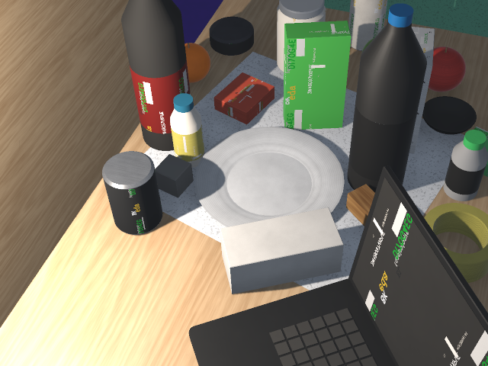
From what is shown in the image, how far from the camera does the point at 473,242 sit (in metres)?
1.030

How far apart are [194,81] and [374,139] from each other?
40.0 cm

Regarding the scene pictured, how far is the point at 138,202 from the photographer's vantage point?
1002 mm

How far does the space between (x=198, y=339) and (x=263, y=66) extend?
1.919ft

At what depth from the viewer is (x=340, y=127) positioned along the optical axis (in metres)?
1.198

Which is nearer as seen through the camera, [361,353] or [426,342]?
[426,342]

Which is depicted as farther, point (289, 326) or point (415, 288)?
point (289, 326)

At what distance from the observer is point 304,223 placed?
0.980 m

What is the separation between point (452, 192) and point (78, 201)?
0.848 m

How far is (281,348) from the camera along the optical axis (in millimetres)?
908

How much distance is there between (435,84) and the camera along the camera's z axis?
3.996 ft

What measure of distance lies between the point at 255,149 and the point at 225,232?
0.228 m

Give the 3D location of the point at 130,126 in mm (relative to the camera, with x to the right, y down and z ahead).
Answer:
(-279, -139, 1732)

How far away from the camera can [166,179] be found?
1.084 meters

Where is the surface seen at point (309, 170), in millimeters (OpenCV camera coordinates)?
(104, -20, 1129)

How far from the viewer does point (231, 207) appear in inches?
42.43
